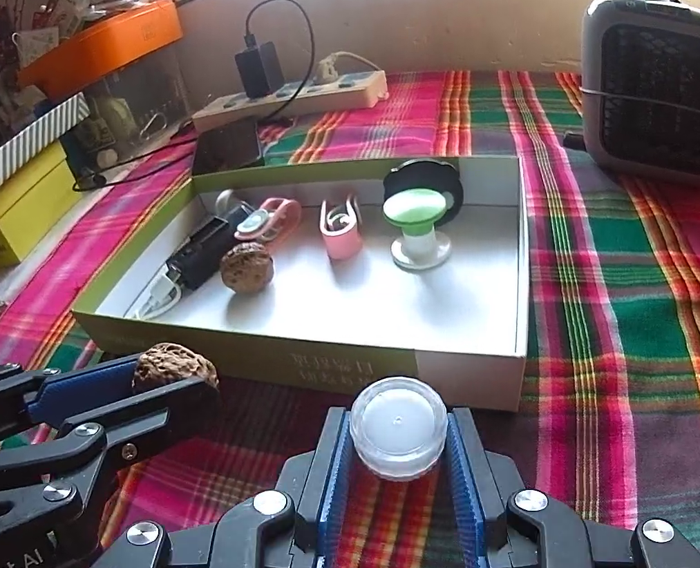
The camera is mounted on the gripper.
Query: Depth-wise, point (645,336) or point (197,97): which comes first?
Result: Point (645,336)
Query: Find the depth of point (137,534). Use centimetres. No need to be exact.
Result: ~6 centimeters
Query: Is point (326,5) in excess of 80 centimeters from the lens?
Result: No
